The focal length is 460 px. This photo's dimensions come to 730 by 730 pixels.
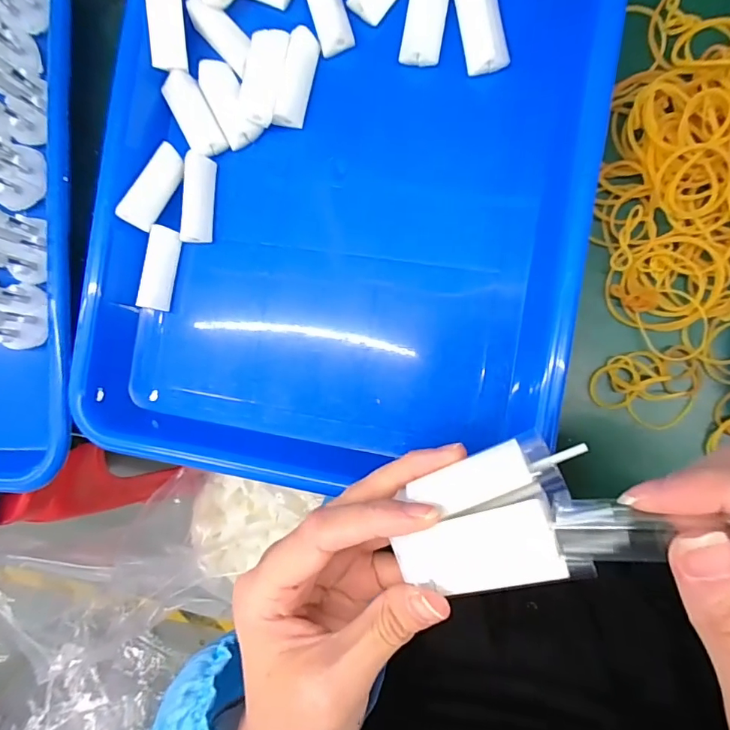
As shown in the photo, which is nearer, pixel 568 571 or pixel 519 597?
pixel 568 571

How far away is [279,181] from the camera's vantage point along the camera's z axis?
0.847 feet

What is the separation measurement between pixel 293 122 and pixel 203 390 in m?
0.15

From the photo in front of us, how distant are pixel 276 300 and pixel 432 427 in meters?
0.11

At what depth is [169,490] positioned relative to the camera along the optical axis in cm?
79.2

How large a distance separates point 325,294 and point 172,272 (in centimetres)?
9.0

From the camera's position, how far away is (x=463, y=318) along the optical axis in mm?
242

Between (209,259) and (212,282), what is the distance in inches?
0.53

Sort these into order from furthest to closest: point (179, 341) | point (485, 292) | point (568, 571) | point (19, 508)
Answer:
point (19, 508) > point (179, 341) > point (485, 292) > point (568, 571)

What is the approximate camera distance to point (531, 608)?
275mm

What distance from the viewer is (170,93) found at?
257 millimetres

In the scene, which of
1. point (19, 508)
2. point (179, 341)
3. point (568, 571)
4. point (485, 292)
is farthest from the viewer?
point (19, 508)

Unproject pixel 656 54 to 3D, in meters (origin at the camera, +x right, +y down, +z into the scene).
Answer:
(0.147, -0.157, 0.234)

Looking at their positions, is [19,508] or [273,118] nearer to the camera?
[273,118]

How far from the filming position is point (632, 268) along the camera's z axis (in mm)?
229

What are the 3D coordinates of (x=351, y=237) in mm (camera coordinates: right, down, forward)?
(-7, -69, 252)

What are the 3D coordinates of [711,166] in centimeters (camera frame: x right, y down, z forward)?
(16.2, -9.3, 21.7)

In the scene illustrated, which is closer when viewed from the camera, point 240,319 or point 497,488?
point 497,488

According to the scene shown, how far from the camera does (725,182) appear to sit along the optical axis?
216mm

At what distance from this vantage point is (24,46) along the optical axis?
0.933ft

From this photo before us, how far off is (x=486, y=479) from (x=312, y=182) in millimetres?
182

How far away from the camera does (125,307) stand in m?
0.26

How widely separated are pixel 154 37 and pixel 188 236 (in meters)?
0.11
